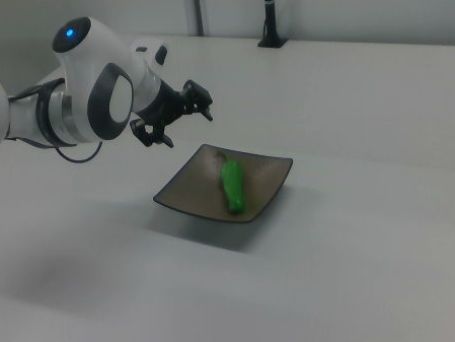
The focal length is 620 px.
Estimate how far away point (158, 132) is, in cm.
111.3
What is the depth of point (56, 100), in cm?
90.0
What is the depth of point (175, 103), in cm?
107.5
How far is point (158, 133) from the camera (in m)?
1.116
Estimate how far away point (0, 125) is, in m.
0.714
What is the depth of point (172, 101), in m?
1.051
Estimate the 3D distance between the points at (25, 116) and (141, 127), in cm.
24.8
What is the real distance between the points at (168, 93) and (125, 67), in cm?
12.6
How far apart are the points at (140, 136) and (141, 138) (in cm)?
0.7
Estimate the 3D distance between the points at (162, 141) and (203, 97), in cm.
12.2
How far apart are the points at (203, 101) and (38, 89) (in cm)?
29.9
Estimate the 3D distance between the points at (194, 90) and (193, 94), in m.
0.010
